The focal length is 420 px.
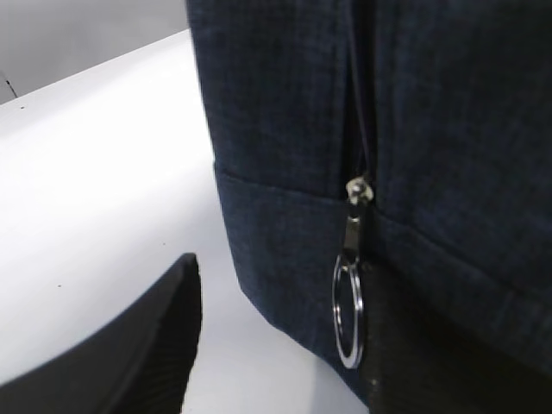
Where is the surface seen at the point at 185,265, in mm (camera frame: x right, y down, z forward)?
(-23, 18, 105)

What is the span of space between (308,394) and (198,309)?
0.282ft

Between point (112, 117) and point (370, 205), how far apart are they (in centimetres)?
40.8

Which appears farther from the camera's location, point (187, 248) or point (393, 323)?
point (187, 248)

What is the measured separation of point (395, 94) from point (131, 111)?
1.368 ft

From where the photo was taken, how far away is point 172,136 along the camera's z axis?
1.262 ft

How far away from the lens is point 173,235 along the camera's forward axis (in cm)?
27.2

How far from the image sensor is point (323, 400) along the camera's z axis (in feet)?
0.560

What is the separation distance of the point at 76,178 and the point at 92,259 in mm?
118

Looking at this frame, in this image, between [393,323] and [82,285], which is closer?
[393,323]

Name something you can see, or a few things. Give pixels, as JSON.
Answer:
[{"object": "ring", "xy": [349, 315]}]

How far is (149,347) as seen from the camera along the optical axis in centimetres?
7.5

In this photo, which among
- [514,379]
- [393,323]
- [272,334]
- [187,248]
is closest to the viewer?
[514,379]

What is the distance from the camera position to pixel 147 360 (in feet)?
0.241

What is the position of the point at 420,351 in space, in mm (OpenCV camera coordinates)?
(24, 27, 72)

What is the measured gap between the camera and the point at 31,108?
530 mm

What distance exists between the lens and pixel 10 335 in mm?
235

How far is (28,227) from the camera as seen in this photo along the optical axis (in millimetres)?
316
